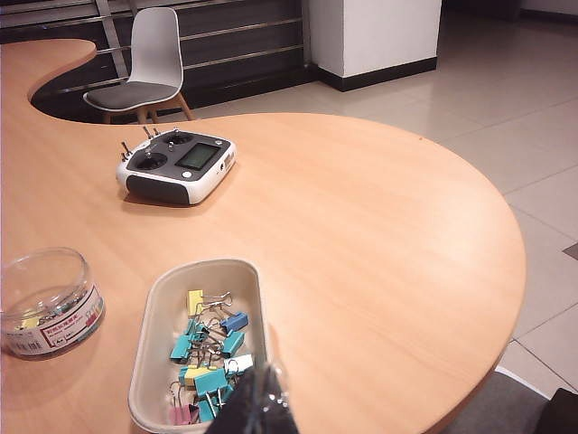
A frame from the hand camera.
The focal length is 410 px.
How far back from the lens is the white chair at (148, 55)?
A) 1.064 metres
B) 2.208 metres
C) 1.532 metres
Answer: B) 2.208 metres
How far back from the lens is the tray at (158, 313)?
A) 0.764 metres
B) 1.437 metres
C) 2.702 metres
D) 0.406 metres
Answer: D) 0.406 metres
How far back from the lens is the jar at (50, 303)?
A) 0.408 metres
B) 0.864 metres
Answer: A) 0.408 metres
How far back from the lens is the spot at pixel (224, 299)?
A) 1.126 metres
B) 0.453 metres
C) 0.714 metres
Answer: B) 0.453 metres
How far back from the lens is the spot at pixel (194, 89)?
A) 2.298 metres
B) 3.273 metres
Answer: B) 3.273 metres
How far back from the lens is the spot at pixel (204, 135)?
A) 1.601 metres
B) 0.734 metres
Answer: B) 0.734 metres
